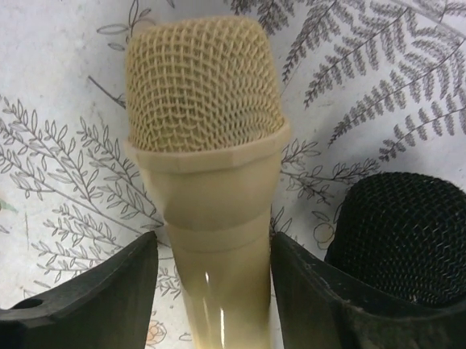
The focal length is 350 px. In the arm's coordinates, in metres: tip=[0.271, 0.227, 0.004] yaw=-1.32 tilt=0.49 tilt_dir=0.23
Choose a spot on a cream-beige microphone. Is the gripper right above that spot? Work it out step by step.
Cream-beige microphone: pixel (208, 122)
Spot straight below the gripper: (213, 240)
Gap right in the image: about -0.001 m
Gap up in the image: about 0.056 m
Image right, in the arm's axes = (cos(yaw), sin(yaw)) = (cos(-1.32), sin(-1.32)) = (0.248, -0.969)
Image up, in the arm's axes = (-sin(yaw), cos(yaw)) = (0.969, 0.248)
Move = gap right * image right + gap up * image up = -0.001 * (0.248, -0.969) + 0.056 * (0.969, 0.248) = (0.054, 0.015) m
New position = tip + move = (0.271, 0.227) + (0.054, 0.015) = (0.325, 0.242) m
Length of the move = sqrt(0.054^2 + 0.015^2) = 0.056 m
Lined up (within 0.02 m)? 0.056 >= 0.02, so no
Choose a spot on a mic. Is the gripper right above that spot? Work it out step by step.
Mic: pixel (405, 239)
Spot straight below the gripper: (213, 240)
Gap right in the image: about 0.059 m
Gap up in the image: about 0.021 m
Image right, in the arm's axes = (cos(yaw), sin(yaw)) = (cos(-1.32), sin(-1.32)) = (0.248, -0.969)
Image up, in the arm's axes = (-sin(yaw), cos(yaw)) = (0.969, 0.248)
Move = gap right * image right + gap up * image up = 0.059 * (0.248, -0.969) + 0.021 * (0.969, 0.248) = (0.035, -0.052) m
New position = tip + move = (0.271, 0.227) + (0.035, -0.052) = (0.306, 0.175) m
Length of the move = sqrt(0.035^2 + (-0.052)^2) = 0.063 m
Lined up (within 0.02 m)? 0.063 >= 0.02, so no
